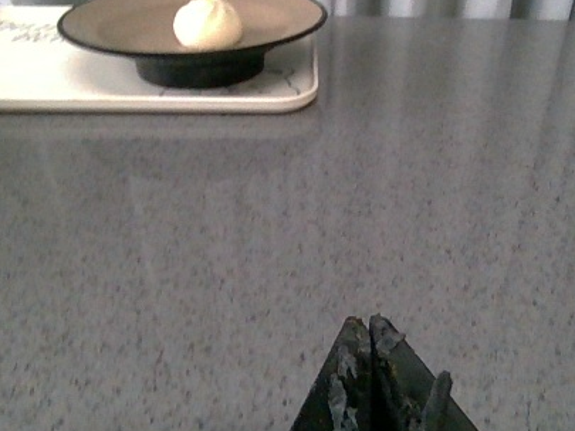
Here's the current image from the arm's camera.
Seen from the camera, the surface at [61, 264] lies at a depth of 282 millimeters.
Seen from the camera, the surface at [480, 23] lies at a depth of 664 millimeters.
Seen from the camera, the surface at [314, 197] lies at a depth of 333 millimeters.
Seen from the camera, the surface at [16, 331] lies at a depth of 244 millimeters.
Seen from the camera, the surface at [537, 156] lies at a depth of 377 millimeters.
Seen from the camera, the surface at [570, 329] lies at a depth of 241 millimeters.
